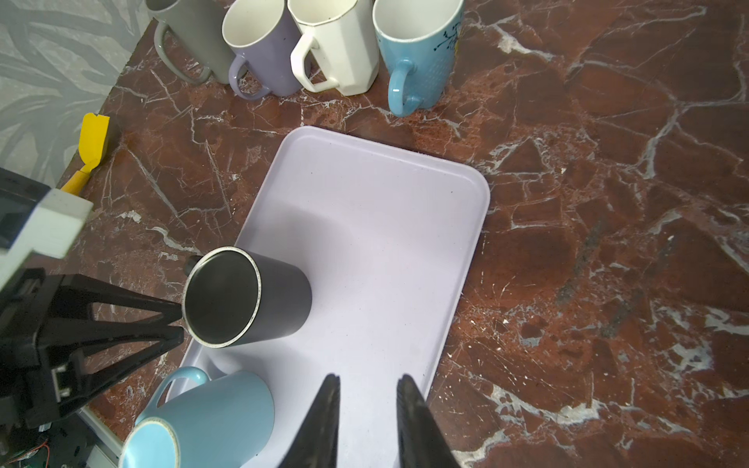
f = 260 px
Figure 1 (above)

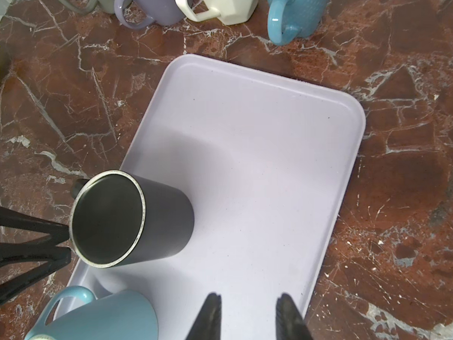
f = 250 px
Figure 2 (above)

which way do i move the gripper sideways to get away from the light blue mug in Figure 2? right
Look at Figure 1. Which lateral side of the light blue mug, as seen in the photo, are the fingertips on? right
